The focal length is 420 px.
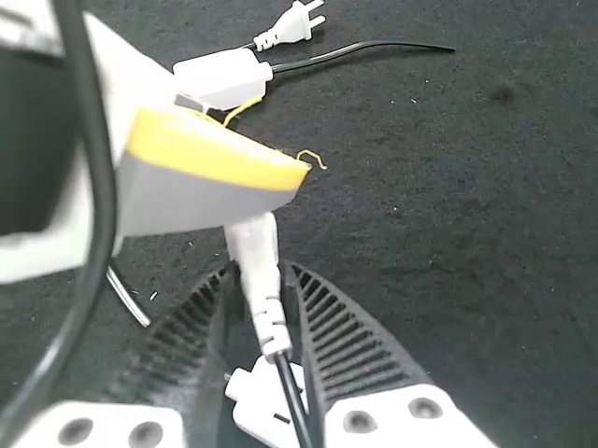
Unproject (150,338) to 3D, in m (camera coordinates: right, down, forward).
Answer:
(-0.032, 0.027, 0.094)

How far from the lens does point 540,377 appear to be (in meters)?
0.18

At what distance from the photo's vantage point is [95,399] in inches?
3.09

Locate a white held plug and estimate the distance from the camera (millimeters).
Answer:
(254, 244), 123 millimeters

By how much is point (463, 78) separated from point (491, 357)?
174mm

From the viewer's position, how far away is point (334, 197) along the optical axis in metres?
0.23

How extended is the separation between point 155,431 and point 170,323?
2.9 cm

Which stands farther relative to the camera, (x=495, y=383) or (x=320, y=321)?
(x=495, y=383)

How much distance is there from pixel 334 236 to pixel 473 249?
68 millimetres

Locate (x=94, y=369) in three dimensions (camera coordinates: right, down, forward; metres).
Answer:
(-0.085, 0.065, 0.181)

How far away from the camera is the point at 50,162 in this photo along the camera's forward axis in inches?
2.72

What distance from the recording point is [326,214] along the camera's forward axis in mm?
221

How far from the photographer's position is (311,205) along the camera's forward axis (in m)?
0.22

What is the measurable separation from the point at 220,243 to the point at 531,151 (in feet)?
0.60

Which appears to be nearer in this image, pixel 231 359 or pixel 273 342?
pixel 273 342

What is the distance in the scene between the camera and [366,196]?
22.6 centimetres

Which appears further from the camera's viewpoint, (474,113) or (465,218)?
(474,113)

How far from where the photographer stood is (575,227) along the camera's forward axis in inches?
8.59
